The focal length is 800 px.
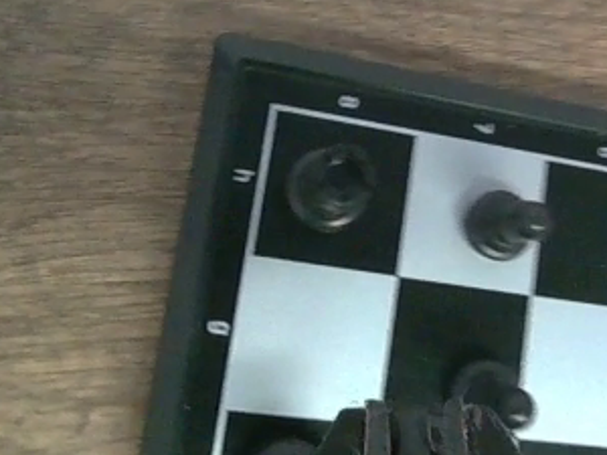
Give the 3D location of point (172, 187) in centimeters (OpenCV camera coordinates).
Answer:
(-2.9, -0.9, 18.6)

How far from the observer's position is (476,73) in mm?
195

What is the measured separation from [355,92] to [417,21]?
3.4 centimetres

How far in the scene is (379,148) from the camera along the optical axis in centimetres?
17.5

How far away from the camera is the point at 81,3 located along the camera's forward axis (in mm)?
185

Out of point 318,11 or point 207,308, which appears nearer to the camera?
point 207,308

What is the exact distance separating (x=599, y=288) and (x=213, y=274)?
8.8 centimetres

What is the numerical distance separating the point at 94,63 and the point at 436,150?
0.080 m

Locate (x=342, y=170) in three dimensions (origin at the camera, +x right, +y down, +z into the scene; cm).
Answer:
(0.9, -1.2, 17.0)

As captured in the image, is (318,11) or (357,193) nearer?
(357,193)

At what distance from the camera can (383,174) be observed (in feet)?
0.572

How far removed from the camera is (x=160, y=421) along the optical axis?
167mm

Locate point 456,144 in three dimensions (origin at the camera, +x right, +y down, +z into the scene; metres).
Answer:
(0.035, -0.019, 0.177)

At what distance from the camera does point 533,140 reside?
0.587 ft

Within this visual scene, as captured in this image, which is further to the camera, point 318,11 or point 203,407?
point 318,11

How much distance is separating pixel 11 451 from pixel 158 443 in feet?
0.114

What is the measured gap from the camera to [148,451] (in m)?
0.167

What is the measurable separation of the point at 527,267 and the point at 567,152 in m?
0.029

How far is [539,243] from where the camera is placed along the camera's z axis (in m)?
0.178

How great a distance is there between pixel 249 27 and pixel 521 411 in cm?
10.7

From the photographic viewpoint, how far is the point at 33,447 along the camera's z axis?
179mm
